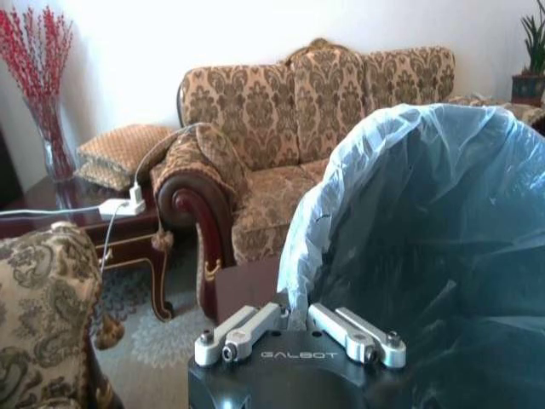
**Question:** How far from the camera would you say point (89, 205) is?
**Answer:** ~1.40 metres

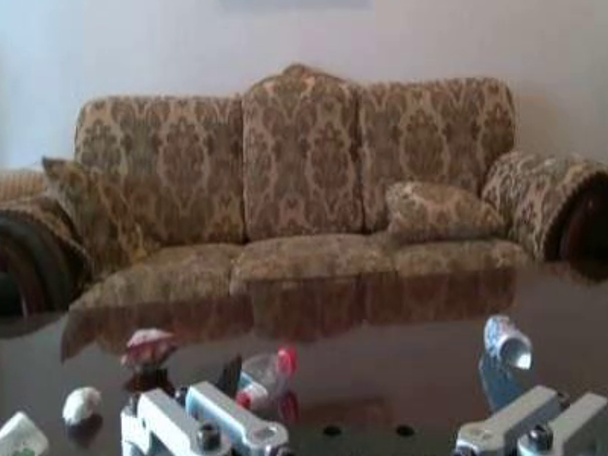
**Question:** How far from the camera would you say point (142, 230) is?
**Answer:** ~2.19 metres

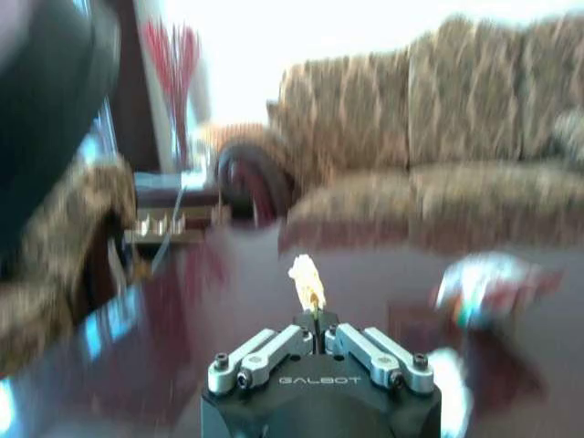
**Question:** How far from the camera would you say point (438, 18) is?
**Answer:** ~1.72 metres

